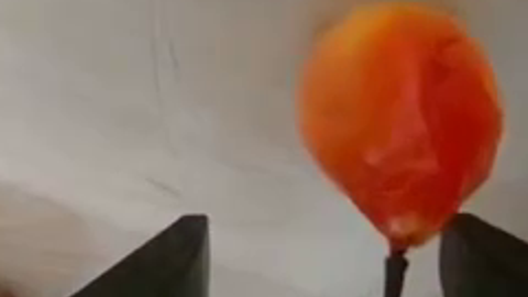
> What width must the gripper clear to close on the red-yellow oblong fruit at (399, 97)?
2.8 cm
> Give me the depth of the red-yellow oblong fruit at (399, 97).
9.4 cm
